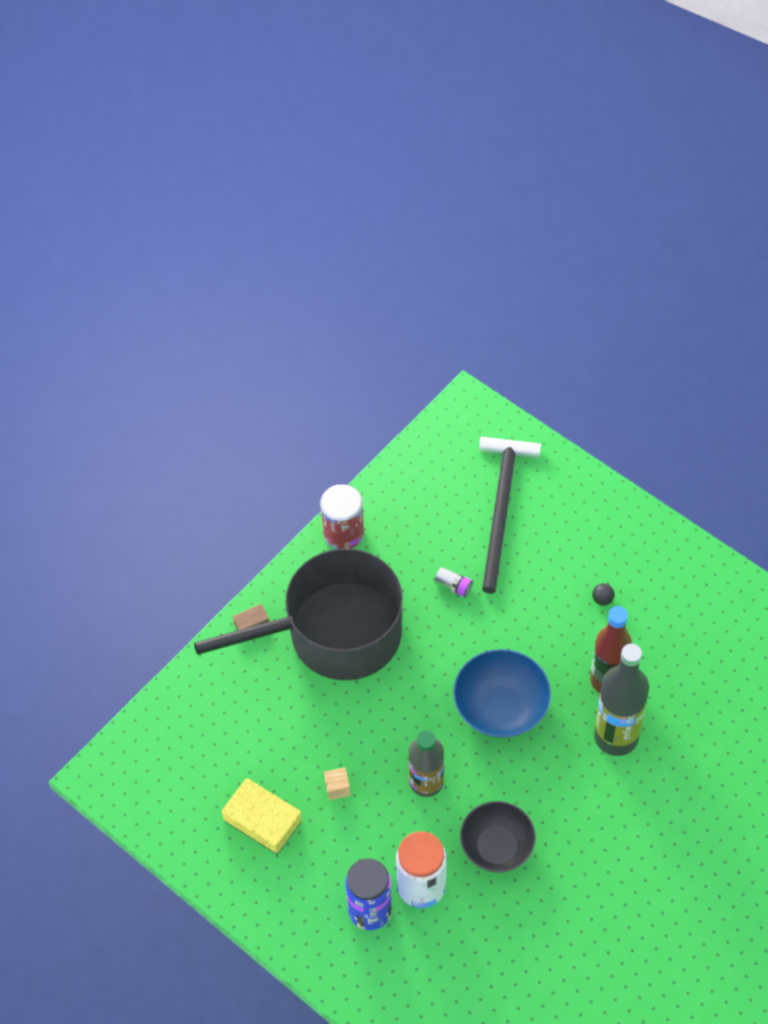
depth from camera for the bottle at x=609, y=646
Tell me briefly. It's about 3.2 m away.
Need depth of the block at x=337, y=783 from the camera. Tell me briefly. It's about 3.2 m away.
How far away does the can at x=342, y=517 sit from the point where this was shot? Tell me briefly. Around 3.4 m.
